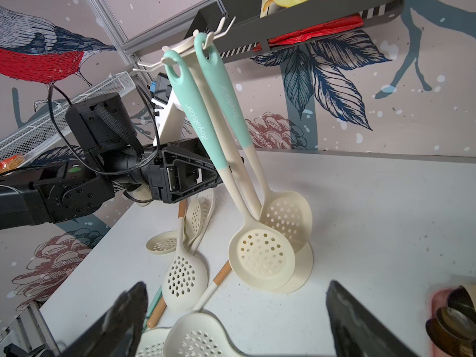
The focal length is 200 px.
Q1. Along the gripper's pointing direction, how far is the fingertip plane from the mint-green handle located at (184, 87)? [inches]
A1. approximately 4.8 inches

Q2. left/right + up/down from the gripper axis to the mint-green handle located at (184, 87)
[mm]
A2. left 44 millimetres and up 75 millimetres

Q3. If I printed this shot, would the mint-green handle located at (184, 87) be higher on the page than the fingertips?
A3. yes

